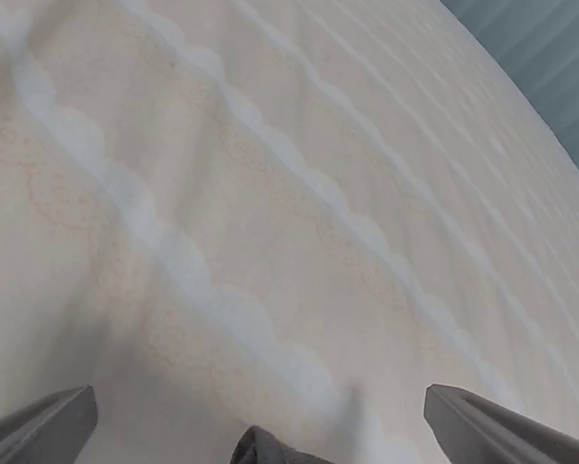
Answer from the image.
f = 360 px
how far away is the spot at pixel (48, 16) from the camera in this shot
Answer in cm. Answer: 11.8 centimetres
What depth does the camera see the spot at pixel (459, 359) at (cm)? Answer: 17.3 centimetres
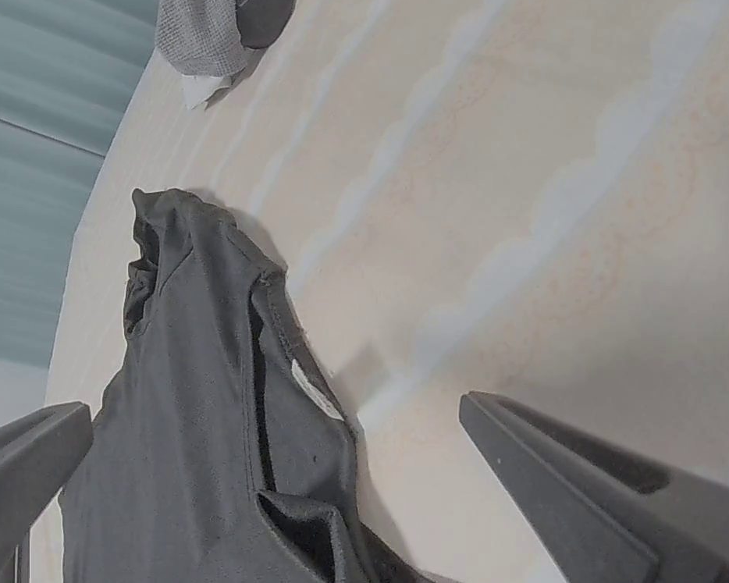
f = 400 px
how far away is the spot at pixel (570, 61) from the camera in this shot
Answer in cm. Answer: 11.4 centimetres
What depth does the camera see the spot at pixel (441, 5) at (cm)? Answer: 15.6 centimetres
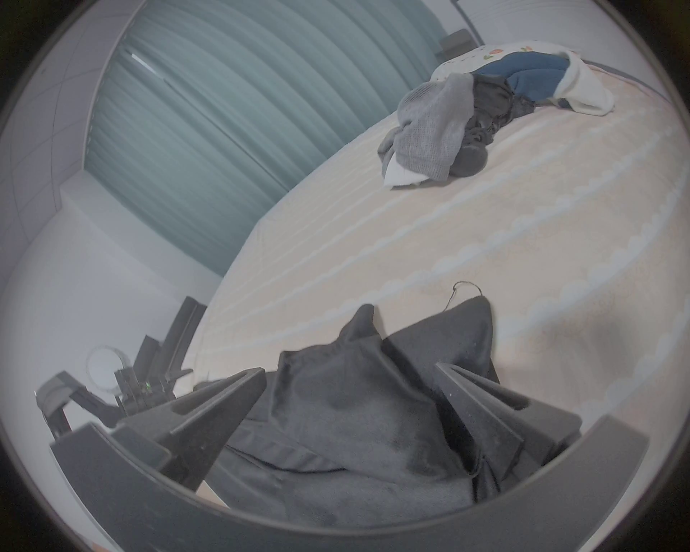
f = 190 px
how far away is the spot at pixel (213, 379) from the camera in this shot
Answer in cm. Answer: 36.1 centimetres
What depth does the camera see the spot at pixel (422, 247) at (cm)? Answer: 19.5 centimetres
